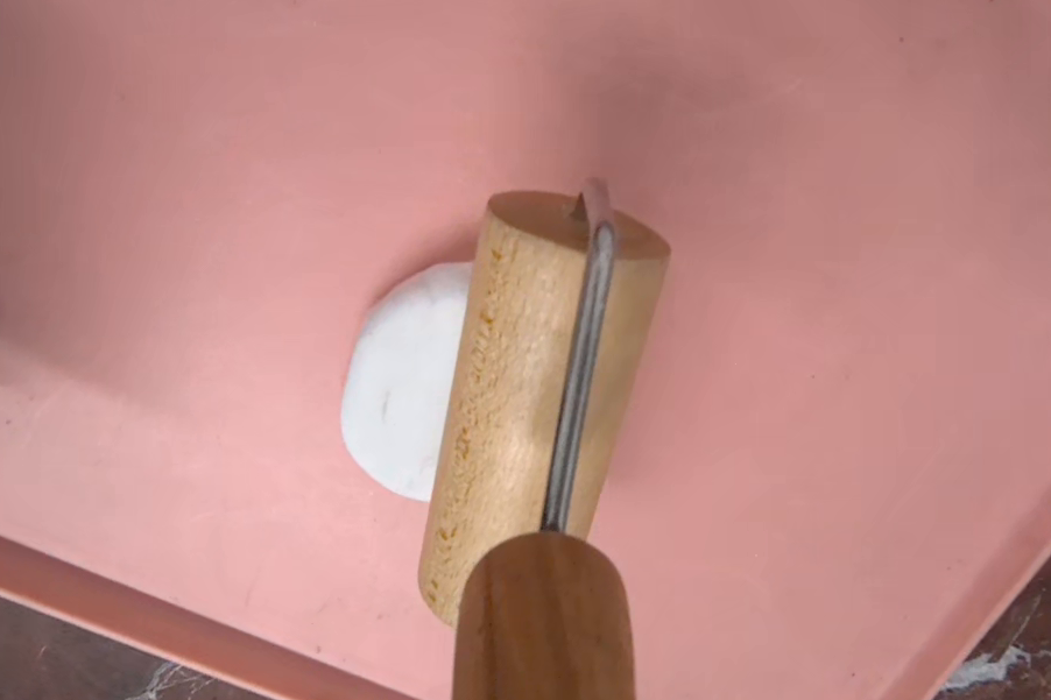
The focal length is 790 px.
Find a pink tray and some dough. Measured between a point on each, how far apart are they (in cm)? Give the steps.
Pink tray: pixel (147, 71), depth ≈ 19.1 cm
Dough: pixel (411, 333), depth ≈ 20.4 cm
Offset across the image ≈ 8.5 cm
Depth offset = 20.4 − 19.1 = 1.3 cm
Distance = √(offset across the image² + depth offset²) = √(8.5² + 1.3²) = 8.6 cm
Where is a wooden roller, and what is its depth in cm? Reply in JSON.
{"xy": [528, 270], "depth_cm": 14.7}
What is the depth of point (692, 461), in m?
0.240
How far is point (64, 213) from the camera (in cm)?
20.2
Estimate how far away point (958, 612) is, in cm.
26.6
